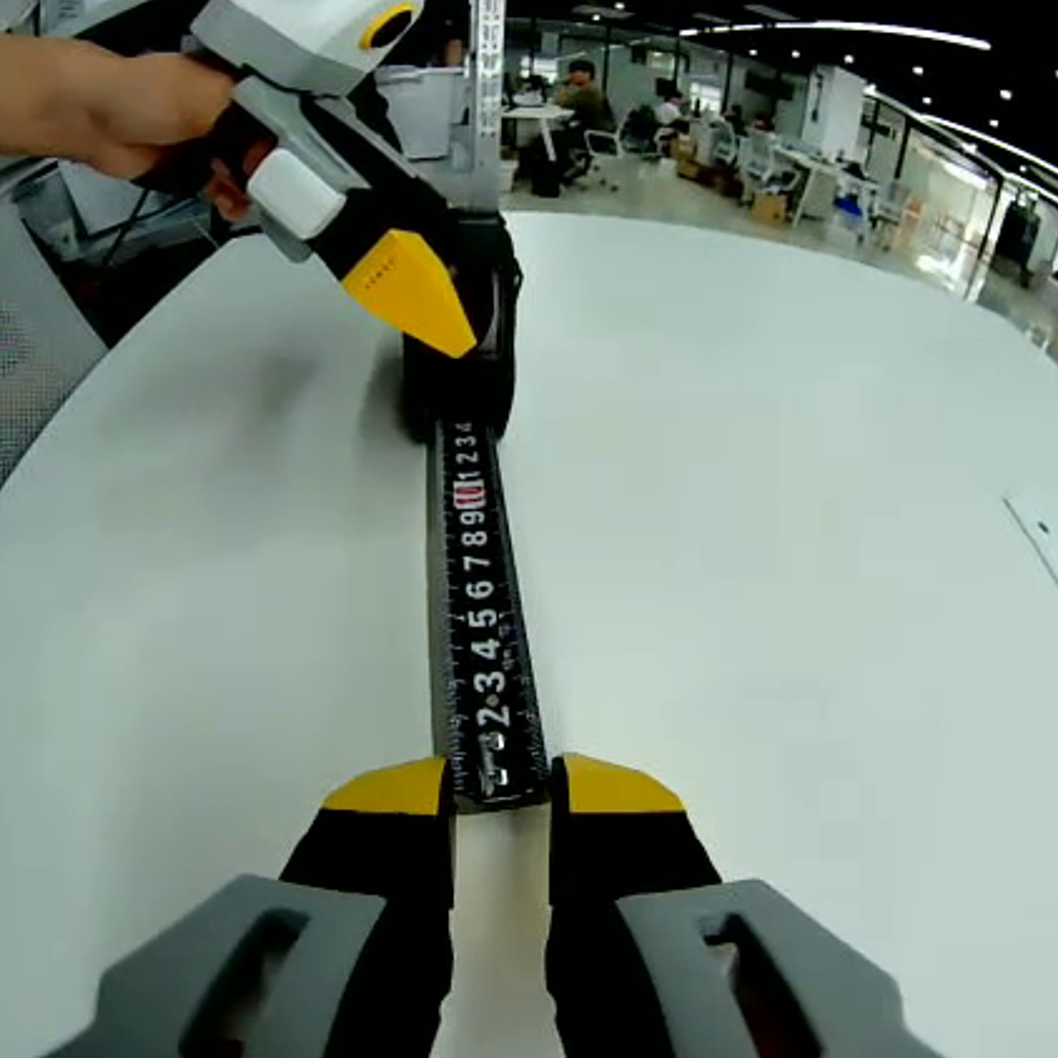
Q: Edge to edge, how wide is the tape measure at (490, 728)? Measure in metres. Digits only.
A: 0.025
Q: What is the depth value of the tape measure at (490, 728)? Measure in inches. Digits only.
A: 4.5
